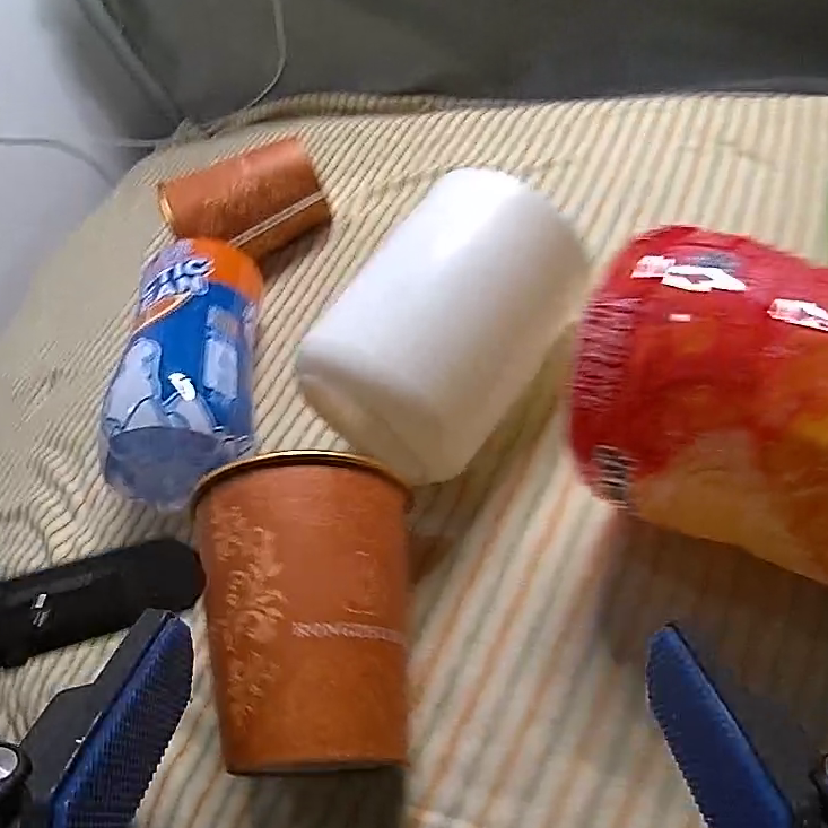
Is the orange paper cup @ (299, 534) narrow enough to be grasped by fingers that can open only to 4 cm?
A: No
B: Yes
A
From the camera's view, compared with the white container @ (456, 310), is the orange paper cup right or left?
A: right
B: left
B
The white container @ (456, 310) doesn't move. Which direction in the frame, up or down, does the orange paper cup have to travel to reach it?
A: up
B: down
A
